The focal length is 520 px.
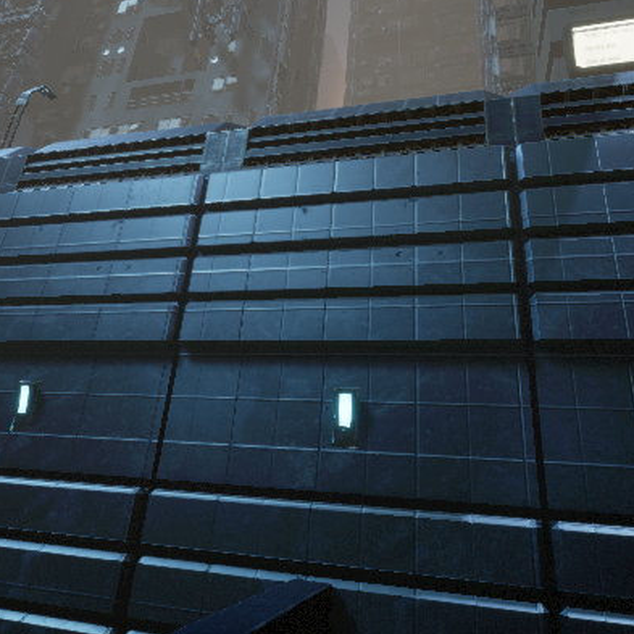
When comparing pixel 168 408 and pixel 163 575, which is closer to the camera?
pixel 163 575

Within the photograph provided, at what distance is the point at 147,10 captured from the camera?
35.4 m

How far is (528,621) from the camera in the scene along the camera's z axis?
675 centimetres

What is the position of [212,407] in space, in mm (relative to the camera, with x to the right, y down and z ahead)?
(-1772, 1484, 9031)

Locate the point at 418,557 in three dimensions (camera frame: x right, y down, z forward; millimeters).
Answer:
(1368, 3171, 7294)

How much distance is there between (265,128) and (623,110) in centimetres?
702

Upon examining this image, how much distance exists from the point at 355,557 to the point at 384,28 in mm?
67159

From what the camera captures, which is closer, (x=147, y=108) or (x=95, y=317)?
(x=95, y=317)

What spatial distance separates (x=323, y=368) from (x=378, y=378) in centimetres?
93

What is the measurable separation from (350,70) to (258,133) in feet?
198

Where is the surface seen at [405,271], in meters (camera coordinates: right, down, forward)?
(1.48, -0.78, 8.56)

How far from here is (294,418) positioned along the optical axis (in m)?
8.57

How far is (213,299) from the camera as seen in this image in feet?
31.7

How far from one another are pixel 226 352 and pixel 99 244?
381 cm

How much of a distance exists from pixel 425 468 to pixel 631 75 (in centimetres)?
838

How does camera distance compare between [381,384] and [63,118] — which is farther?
[63,118]

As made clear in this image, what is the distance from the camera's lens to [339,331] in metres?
8.57

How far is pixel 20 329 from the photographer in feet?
34.3

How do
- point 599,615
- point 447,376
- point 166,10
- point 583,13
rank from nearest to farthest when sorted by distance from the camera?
point 599,615
point 447,376
point 583,13
point 166,10

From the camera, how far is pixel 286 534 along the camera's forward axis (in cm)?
787

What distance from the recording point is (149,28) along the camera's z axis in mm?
35839

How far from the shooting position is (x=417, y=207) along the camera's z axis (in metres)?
8.86

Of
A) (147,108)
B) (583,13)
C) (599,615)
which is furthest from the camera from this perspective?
(147,108)
